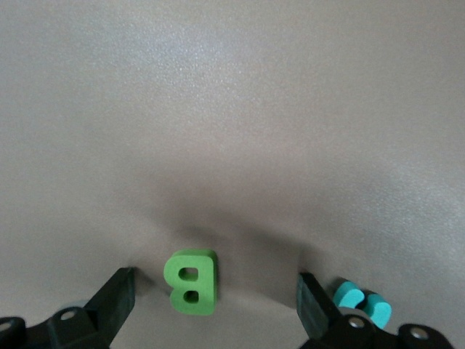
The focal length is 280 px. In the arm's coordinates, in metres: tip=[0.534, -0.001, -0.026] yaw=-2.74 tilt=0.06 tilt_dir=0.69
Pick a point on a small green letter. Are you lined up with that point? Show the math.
Small green letter: pixel (189, 272)
Going straight down, the gripper lands at: (217, 284)
Error right in the image: about -0.011 m
Error up in the image: about 0.017 m
Image right, in the arm's axes = (cos(yaw), sin(yaw)) = (cos(-2.74), sin(-2.74)) = (-0.920, -0.391)
Image up, in the arm's axes = (-sin(yaw), cos(yaw)) = (0.391, -0.920)
Move = error right * image right + error up * image up = -0.011 * (-0.920, -0.391) + 0.017 * (0.391, -0.920) = (0.017, -0.011) m
Target = tip + move = (0.534, -0.001) + (0.017, -0.011) = (0.551, -0.012) m
Distance to move = sqrt(0.017^2 + (-0.011)^2) = 0.02025 m
Lined up (within 0.02 m)? 0.02025 >= 0.02, so no
